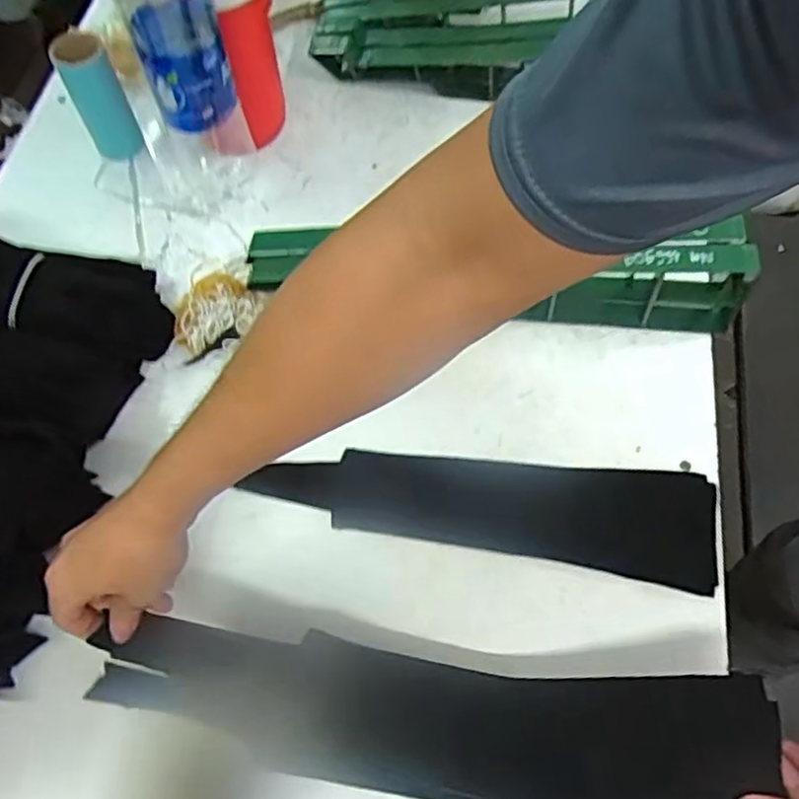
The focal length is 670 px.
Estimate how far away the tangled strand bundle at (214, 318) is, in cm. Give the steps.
Edges: (241, 278), (188, 353)
Actual size ≈ 9.7 cm
Apparent size = √((241 - 188)² + (353 - 278)²) = 92 px
Depth = focal length × actual size / apparent size = 670 × 9.7 / 92 = 70.6 cm
